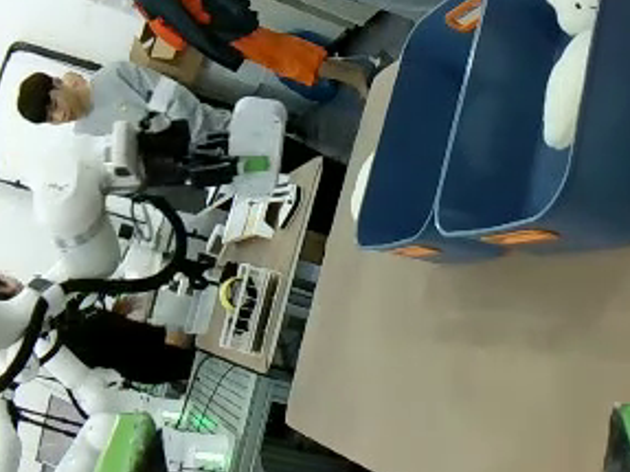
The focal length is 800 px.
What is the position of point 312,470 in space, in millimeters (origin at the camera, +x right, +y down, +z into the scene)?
(-20, 703, 2322)

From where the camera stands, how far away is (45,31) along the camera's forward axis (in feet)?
15.867

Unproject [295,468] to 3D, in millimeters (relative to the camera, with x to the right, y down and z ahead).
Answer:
(-72, 688, 2298)

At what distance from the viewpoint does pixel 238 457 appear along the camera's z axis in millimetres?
2098

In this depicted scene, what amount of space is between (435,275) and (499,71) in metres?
0.268

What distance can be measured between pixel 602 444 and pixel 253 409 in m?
1.656

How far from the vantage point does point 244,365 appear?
6.946 feet

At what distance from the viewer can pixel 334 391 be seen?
3.585 feet

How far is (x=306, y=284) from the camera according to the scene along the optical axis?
224.7cm

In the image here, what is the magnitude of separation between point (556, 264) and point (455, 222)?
9.6cm

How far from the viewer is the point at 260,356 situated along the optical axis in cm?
206.3

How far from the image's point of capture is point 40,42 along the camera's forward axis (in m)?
4.829

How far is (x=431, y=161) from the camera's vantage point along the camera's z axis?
0.898 m

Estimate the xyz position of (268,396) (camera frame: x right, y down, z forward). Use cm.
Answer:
(-13.2, 43.5, 214.2)

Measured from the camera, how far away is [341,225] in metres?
1.275
